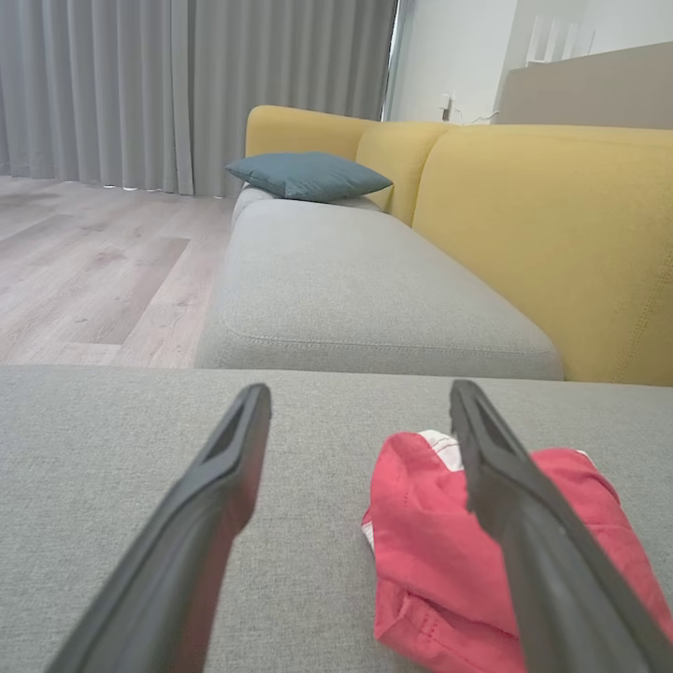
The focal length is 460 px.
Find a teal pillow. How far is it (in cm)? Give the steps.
Location: (308, 176)
Edges: (236, 176), (383, 176)
Size in pixels = 383 - 236 = 147 px
Physical size ≈ 57.2 cm
Depth = focal length * physical size / size in pixels = 460 * 57.2 / 147 = 179.0 cm
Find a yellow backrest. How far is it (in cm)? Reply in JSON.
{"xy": [650, 235], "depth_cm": 63.3}
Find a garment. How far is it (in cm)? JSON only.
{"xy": [442, 615], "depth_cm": 18.9}
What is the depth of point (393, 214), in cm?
180.0
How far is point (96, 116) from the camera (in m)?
3.123
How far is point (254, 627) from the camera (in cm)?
21.5
